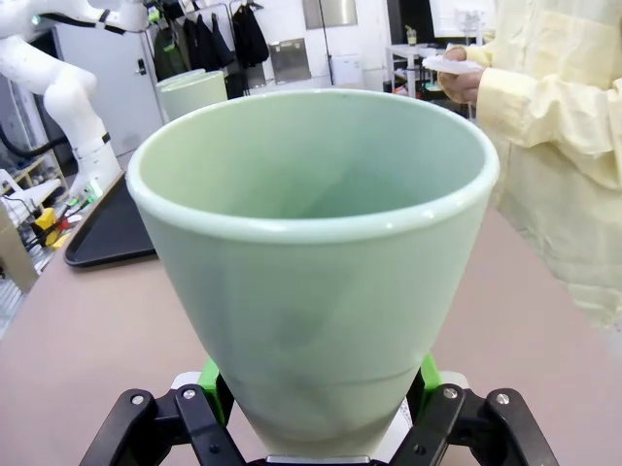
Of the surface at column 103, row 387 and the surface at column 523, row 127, the surface at column 103, row 387 is lower.
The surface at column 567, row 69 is 0.149 m above the work surface.
